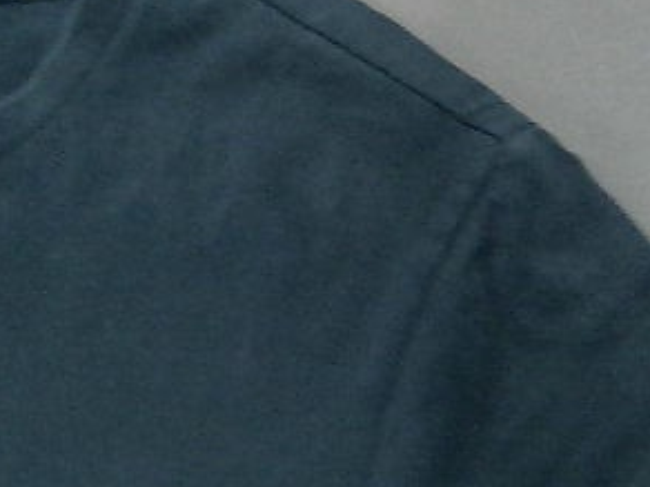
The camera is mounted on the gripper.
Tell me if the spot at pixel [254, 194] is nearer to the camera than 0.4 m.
yes

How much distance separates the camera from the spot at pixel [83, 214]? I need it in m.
0.313

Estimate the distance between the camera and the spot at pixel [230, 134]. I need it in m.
0.305

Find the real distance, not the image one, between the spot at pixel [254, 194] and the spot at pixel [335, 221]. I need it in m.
0.026

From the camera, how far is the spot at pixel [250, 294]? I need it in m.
0.287

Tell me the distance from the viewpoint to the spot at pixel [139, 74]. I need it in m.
0.318

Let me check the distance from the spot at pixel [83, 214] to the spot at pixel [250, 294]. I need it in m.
0.062

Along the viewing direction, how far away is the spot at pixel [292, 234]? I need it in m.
0.290

